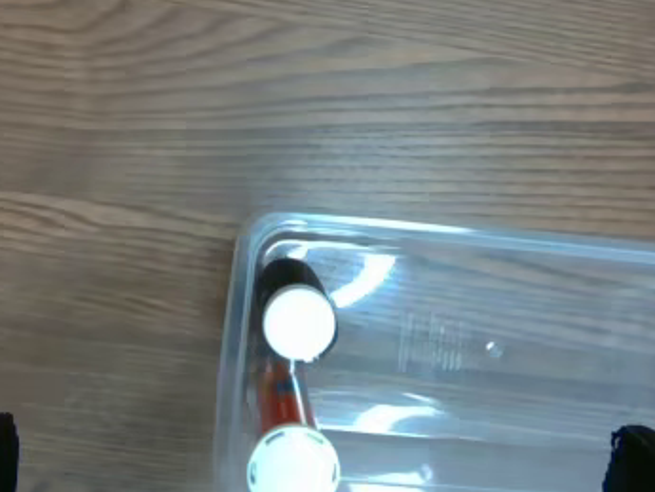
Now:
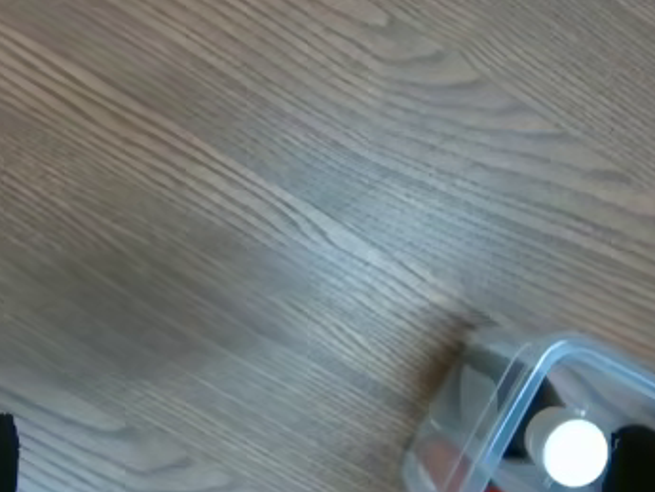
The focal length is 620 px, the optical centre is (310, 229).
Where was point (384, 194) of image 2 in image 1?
[125, 156]
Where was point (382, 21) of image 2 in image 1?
out of view
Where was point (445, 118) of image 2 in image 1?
[155, 60]
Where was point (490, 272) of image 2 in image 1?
[264, 186]
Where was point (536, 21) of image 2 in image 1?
out of view
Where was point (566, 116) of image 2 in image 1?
[277, 6]
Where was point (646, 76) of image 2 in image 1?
out of view
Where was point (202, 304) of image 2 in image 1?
out of view
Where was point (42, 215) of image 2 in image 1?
out of view
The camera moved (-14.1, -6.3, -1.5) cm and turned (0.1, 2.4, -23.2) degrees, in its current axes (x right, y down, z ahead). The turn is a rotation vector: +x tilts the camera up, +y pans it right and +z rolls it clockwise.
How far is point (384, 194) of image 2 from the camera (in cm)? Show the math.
Match in image 1: (125, 156)
Lens distortion: small
Corrected for the turn = (125, 156) rotated by (-0.1, -2.4, 23.2) degrees = (141, 83)
Shift in x = 141 − 384 = -243 px
Pixels from centre = 141 − 310 = -169 px
Depth = (focal length × move right − pixels from centre × move ahead) / shift = (620 × (-14.1) − (-169) × (-1.5)) / (-243) = (-8742 − 253.5) / (-243) = -8995.5 / (-243) = 37.0 cm
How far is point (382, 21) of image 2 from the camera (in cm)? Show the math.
Match in image 1: out of view, so can't triangulate
Depth ≈ 36.7 cm
